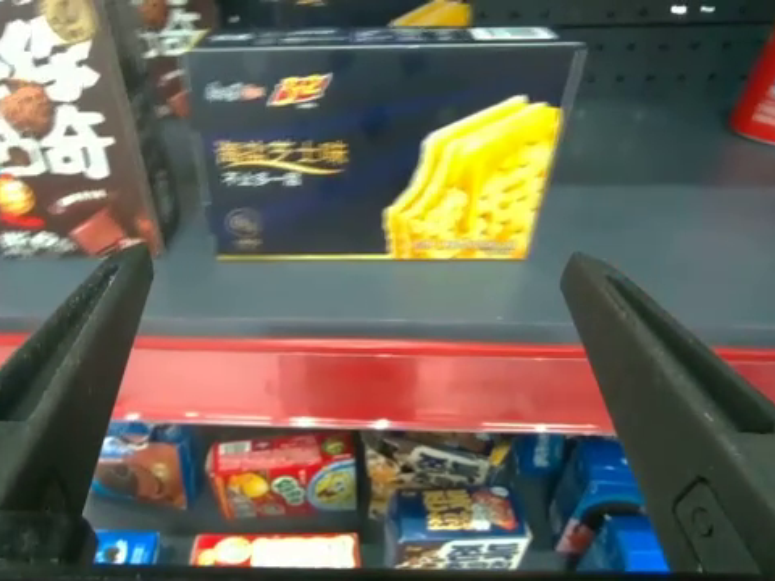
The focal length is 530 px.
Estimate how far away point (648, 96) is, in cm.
43.7
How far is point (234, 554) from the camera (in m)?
0.49
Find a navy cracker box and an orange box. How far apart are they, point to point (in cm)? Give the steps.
Navy cracker box: pixel (377, 129), depth ~ 23.3 cm
Orange box: pixel (280, 476), depth ~ 56.2 cm
Gap in the image plane ~ 27.3 cm
Depth gap = 56.2 - 23.3 = 32.9 cm
Distance = sqrt(gap in the image plane**2 + depth gap**2) = sqrt(27.3**2 + 32.9**2) = 42.8 cm
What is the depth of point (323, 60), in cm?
21.8
